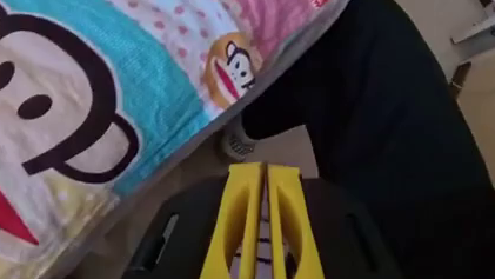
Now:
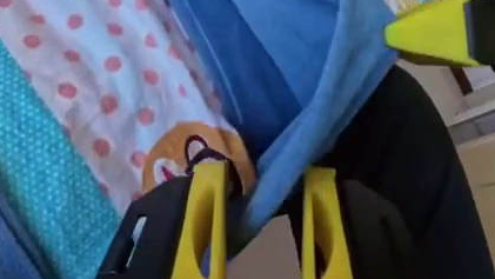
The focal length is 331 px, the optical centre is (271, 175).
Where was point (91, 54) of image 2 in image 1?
[165, 9]
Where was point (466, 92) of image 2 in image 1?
[485, 3]
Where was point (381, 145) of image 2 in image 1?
[364, 46]
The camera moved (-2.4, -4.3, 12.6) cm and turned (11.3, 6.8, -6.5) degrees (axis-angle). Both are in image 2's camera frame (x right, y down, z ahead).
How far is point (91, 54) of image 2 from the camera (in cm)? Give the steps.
In image 1: (165, 9)
Lens distortion: too large to triangulate
Depth by eye ≈ 12.8 cm
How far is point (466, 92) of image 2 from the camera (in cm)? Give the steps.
In image 1: (485, 3)
Lens distortion: too large to triangulate
Depth by eye ≈ 206.9 cm
